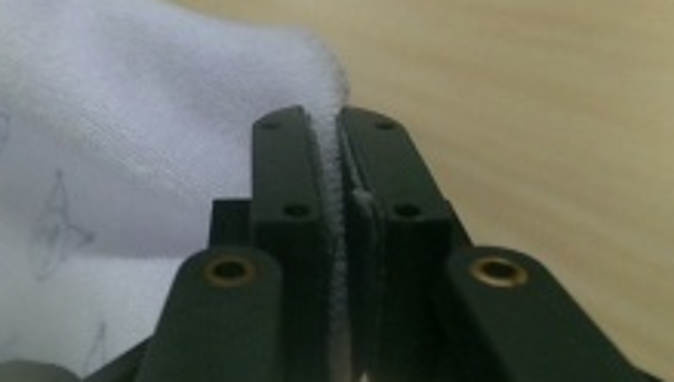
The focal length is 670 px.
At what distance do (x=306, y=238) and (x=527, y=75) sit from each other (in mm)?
182

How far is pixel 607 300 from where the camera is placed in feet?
0.63

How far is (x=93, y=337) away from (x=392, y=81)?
0.447ft

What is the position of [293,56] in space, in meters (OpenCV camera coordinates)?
(-0.010, -0.031, 0.150)

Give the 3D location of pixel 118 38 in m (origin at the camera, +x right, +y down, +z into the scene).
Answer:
(-0.056, -0.039, 0.163)

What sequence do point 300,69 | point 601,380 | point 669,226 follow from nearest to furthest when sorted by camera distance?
point 601,380
point 300,69
point 669,226

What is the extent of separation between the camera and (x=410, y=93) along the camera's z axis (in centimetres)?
24.0

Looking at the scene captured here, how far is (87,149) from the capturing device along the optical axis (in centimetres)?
15.9

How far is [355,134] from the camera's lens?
112mm

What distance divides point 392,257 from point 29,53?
0.405 feet

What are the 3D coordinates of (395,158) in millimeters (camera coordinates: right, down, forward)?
(8, -5, 97)

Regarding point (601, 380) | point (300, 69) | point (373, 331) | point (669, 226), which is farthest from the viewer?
point (669, 226)

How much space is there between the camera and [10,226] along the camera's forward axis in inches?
6.98

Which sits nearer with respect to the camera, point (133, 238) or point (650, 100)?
point (133, 238)

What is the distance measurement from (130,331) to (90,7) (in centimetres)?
8.3

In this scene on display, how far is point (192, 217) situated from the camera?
151mm

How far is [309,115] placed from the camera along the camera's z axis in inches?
5.01

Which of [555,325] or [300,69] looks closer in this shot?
[555,325]

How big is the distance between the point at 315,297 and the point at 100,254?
10.5 centimetres

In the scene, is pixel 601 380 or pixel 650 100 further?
pixel 650 100

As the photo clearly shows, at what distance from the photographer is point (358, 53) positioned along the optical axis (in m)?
0.25

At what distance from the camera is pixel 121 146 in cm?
15.6
